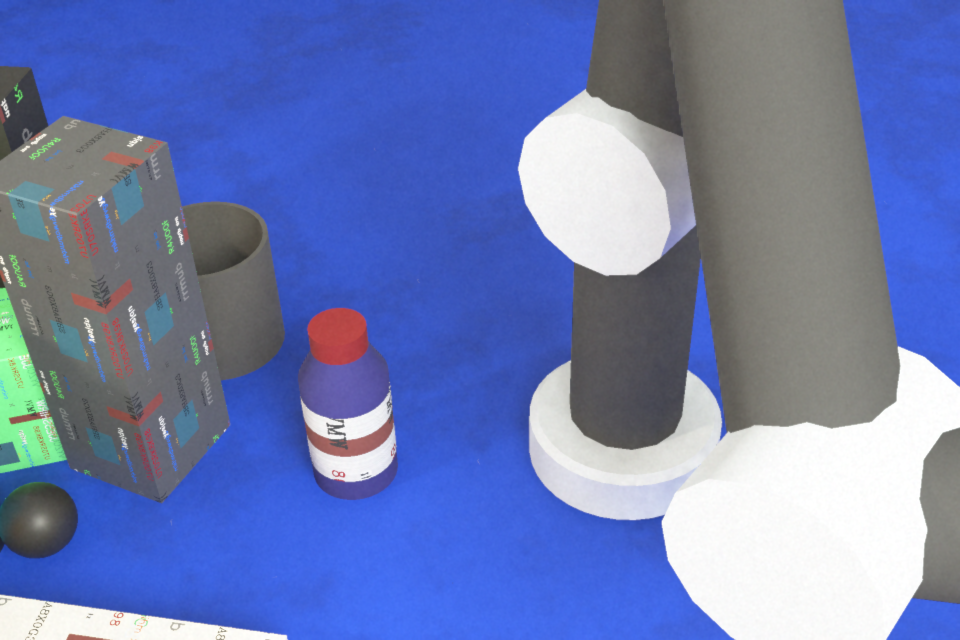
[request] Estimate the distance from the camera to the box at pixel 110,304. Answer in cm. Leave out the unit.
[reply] 57.6
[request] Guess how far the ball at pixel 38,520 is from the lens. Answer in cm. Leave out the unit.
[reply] 61.3
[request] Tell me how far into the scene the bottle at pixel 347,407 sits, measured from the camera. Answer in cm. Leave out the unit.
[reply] 61.7
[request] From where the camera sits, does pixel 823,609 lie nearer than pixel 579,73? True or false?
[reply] True
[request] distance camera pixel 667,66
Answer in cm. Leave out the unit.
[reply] 48.9
